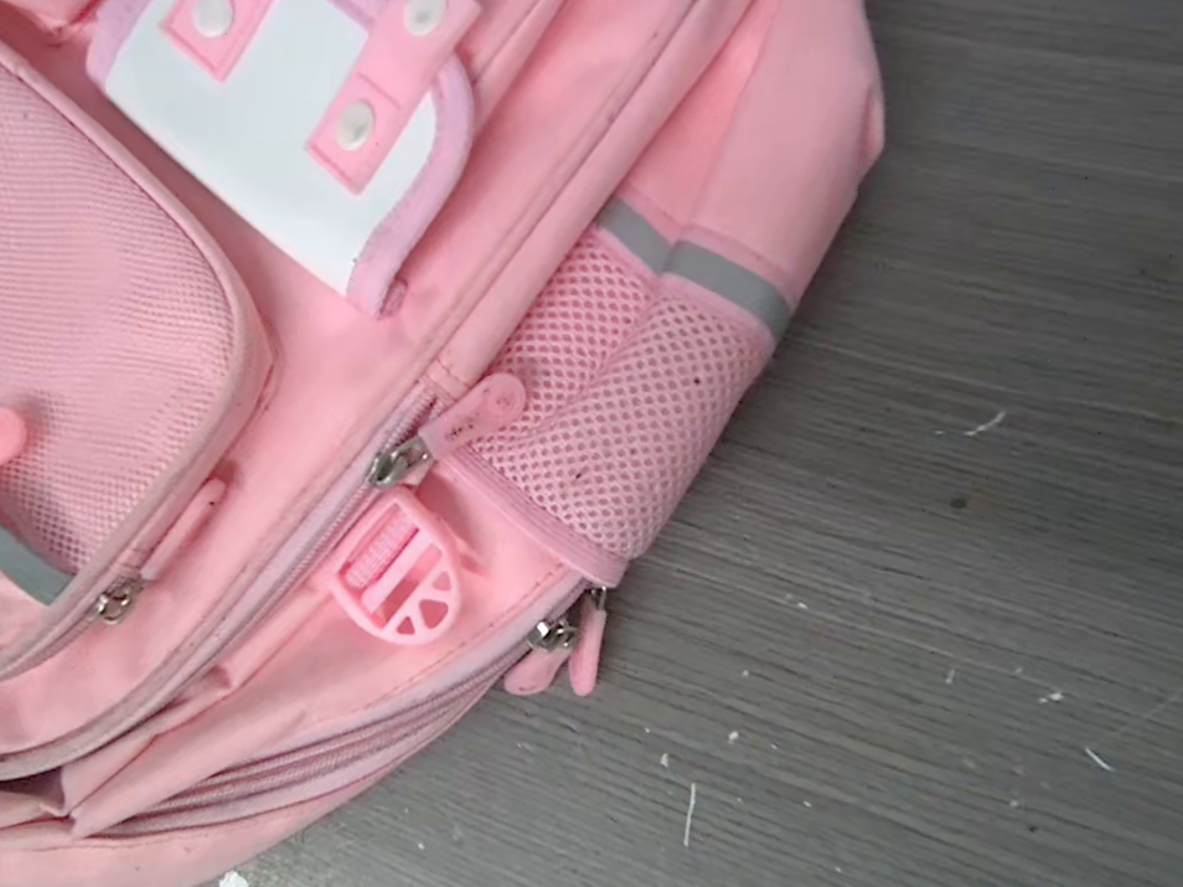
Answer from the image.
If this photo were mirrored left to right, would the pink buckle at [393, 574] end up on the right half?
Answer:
Yes
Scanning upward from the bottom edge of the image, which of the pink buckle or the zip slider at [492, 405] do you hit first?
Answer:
The pink buckle
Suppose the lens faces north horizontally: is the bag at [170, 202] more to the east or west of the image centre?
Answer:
West
